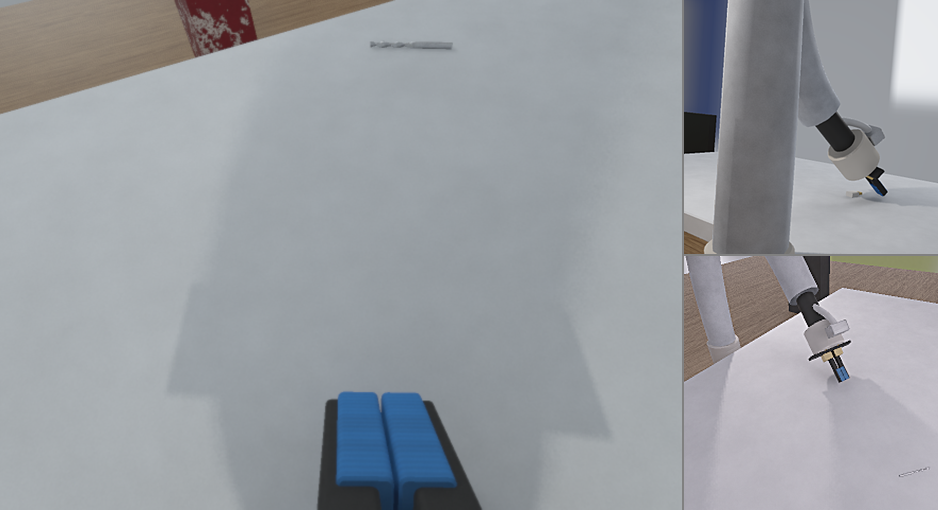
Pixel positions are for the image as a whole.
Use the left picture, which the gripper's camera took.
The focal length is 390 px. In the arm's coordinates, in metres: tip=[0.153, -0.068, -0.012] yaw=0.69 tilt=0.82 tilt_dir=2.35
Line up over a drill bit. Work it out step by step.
Drill bit: pixel (414, 45)
Going straight down, the gripper lands at: (379, 431)
Offset right in the picture ~ 0.035 m
Offset up in the picture ~ 0.236 m
Picture right, in the arm's axes = (cos(yaw), sin(yaw)) = (cos(0.69), sin(0.69)) = (0.771, 0.637)
Picture up, in the arm's axes = (-sin(yaw), cos(yaw)) = (-0.637, 0.771)
Move = offset right * picture right + offset up * picture up = 0.035 * (0.771, 0.637) + 0.236 * (-0.637, 0.771) = (-0.123, 0.204) m
Target = tip + move = (0.153, -0.068) + (-0.123, 0.204) = (0.030, 0.136) m
Distance to move = sqrt((-0.123)**2 + 0.204**2) = 0.238 m
Lined up before moving (within 0.02 m)? 0.238 >= 0.02, so no
